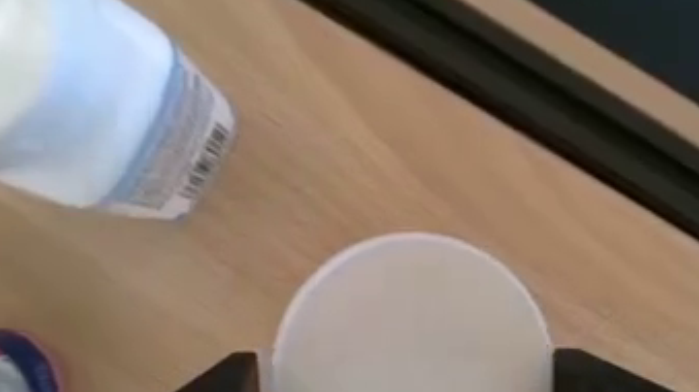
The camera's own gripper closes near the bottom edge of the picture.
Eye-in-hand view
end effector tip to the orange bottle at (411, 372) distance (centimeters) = 0.7
